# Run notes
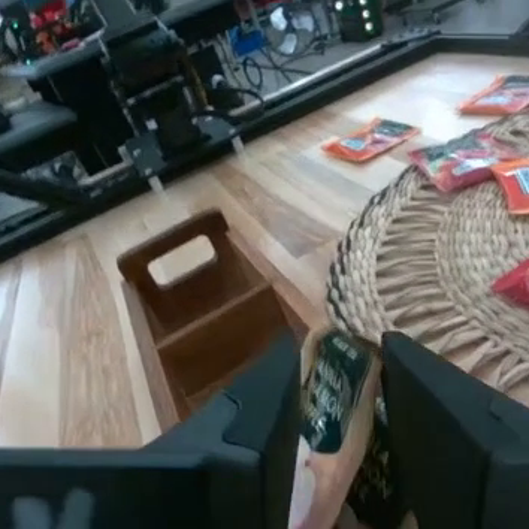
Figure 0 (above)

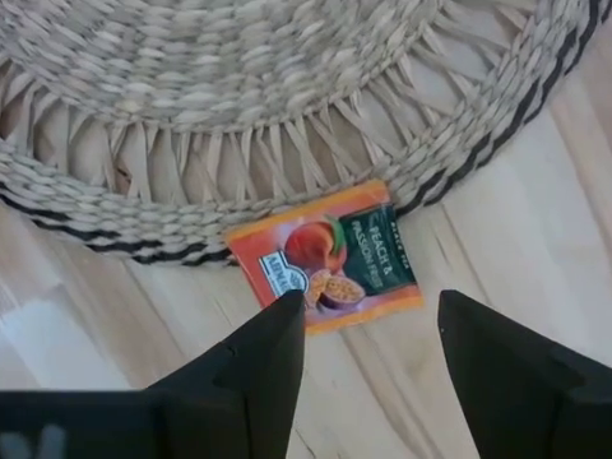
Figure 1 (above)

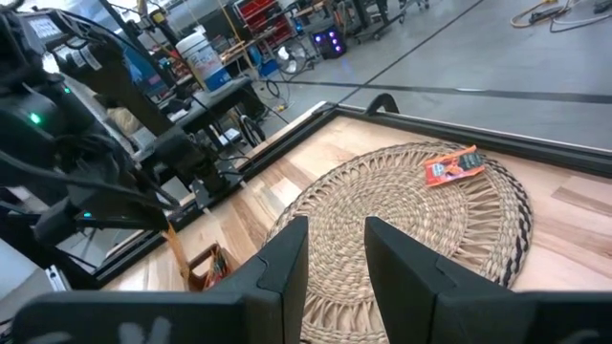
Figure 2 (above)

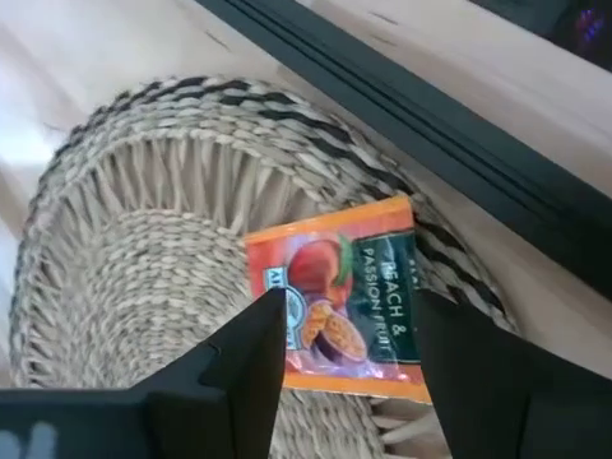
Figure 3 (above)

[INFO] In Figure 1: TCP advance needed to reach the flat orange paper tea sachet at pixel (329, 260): 7.5 cm.
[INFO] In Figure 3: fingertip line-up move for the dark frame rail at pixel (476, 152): 3.6 cm to the right, 3.6 cm up.
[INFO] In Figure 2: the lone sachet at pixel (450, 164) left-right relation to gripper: Right.
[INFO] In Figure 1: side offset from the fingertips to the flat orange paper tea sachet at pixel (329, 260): 1.2 cm to the left.
